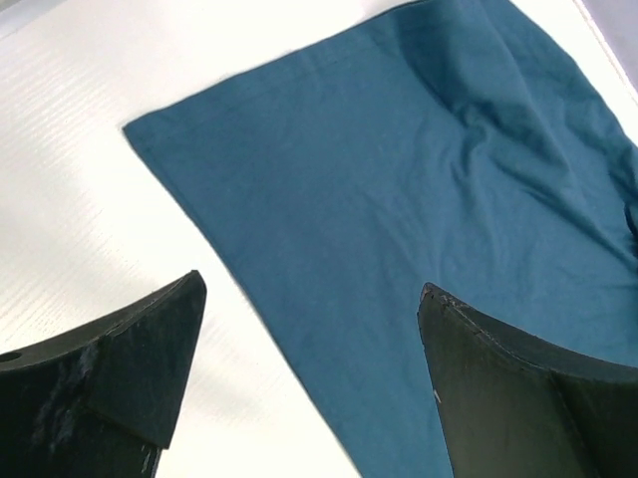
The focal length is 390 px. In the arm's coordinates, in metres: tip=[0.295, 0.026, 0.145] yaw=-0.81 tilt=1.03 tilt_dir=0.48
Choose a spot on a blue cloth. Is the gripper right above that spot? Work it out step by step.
Blue cloth: at (433, 144)
Going straight down, the gripper lands at: (232, 288)
Error right in the picture: about 0.173 m
Error up in the picture: about 0.124 m
Picture right, in the arm's axes = (cos(yaw), sin(yaw)) = (cos(-0.81), sin(-0.81)) = (0.689, -0.724)
Picture up, in the arm's axes = (-sin(yaw), cos(yaw)) = (0.724, 0.689)
Move = error right * picture right + error up * picture up = 0.173 * (0.689, -0.724) + 0.124 * (0.724, 0.689) = (0.209, -0.040) m
New position = tip + move = (0.295, 0.026) + (0.209, -0.040) = (0.504, -0.014) m
Distance to move = sqrt(0.209^2 + (-0.040)^2) = 0.213 m
Lined up (within 0.02 m)? 0.213 >= 0.02, so no
